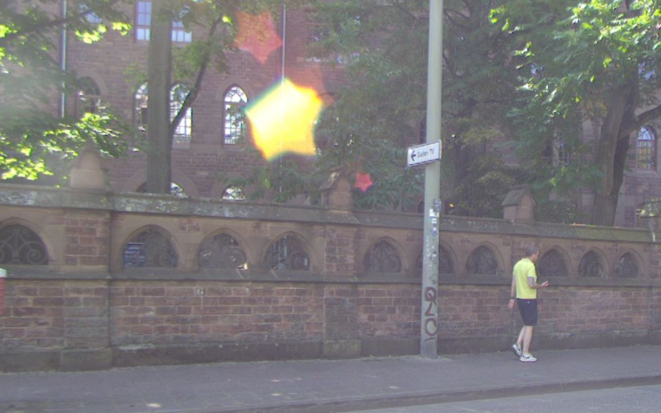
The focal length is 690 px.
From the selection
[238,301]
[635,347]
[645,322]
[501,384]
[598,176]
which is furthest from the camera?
[598,176]

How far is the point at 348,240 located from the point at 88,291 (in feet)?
12.0

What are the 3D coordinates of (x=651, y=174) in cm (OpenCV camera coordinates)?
(1483, -150, 3022)

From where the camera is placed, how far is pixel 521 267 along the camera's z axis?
10673 mm

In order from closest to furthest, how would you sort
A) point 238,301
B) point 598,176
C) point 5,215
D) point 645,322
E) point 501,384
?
point 501,384 → point 5,215 → point 238,301 → point 645,322 → point 598,176

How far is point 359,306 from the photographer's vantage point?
1076 cm

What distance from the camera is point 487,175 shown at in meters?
19.9

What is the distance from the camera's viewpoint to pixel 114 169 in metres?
29.1

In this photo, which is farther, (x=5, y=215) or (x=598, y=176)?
(x=598, y=176)

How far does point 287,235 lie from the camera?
10501mm

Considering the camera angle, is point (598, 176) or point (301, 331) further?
point (598, 176)

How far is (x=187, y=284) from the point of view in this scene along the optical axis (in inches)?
386

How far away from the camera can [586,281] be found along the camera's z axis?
12.5 meters

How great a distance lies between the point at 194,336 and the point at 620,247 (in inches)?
330

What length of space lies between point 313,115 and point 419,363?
217 inches

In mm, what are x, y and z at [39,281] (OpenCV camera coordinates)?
(-3559, 912, 9089)

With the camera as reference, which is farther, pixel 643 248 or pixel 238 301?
pixel 643 248

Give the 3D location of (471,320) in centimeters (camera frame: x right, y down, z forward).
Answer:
(243, 187, 1149)

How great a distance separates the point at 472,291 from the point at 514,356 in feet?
4.75

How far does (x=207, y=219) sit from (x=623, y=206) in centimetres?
2517

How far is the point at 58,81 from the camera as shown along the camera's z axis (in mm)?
11538

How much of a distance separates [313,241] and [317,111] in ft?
11.2

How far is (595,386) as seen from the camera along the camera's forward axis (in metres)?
8.43
